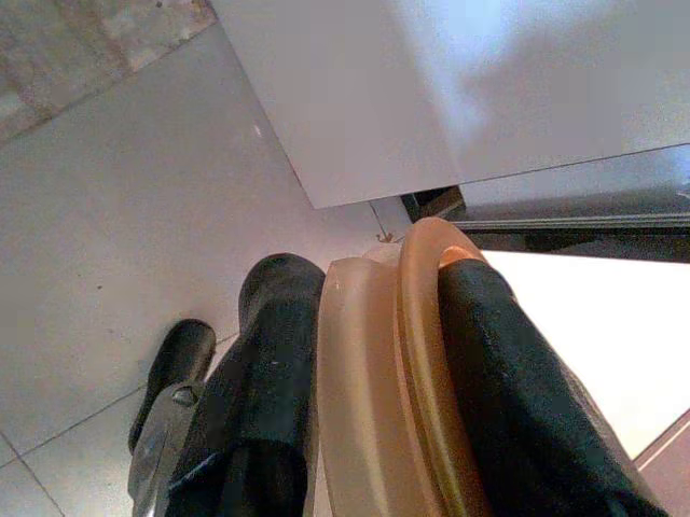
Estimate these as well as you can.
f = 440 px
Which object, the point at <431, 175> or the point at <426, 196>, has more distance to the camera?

the point at <426, 196>

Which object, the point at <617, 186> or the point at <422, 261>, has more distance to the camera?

the point at <617, 186>

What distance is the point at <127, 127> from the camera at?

about 55.8 centimeters

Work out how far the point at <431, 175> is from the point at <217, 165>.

about 37.5 centimeters

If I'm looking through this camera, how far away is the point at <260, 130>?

about 60.5 centimeters

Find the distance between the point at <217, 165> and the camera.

about 59.4 centimeters

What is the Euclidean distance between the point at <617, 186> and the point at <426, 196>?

about 31.5 centimeters

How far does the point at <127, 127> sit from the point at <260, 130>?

about 17.0 centimeters

